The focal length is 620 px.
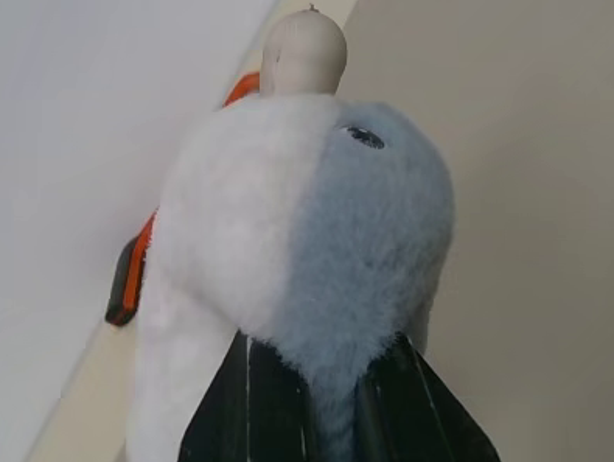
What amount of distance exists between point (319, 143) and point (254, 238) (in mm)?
16

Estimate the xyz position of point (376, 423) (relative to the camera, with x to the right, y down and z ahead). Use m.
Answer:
(0.007, 0.021, 0.065)

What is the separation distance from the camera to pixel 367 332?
0.074m

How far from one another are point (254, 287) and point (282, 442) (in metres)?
0.020

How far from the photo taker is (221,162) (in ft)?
0.275

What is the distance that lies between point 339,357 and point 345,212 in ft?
0.058

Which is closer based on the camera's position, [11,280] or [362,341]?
[362,341]

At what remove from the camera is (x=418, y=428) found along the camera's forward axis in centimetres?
6.5

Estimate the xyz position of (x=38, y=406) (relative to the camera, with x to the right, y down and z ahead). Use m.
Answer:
(-0.287, 0.187, 0.622)

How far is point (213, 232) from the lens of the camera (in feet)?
0.259

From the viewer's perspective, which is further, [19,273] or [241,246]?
[19,273]

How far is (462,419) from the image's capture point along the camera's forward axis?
0.067m

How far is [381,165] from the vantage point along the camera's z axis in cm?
8.0

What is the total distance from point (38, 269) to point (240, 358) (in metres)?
0.608

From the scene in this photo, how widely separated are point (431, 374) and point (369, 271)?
1.4 centimetres

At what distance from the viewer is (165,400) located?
0.092 m

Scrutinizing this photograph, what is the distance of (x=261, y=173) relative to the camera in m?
0.079

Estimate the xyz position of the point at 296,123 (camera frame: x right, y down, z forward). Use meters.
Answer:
(-0.002, -0.014, 0.083)

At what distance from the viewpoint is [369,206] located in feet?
0.252
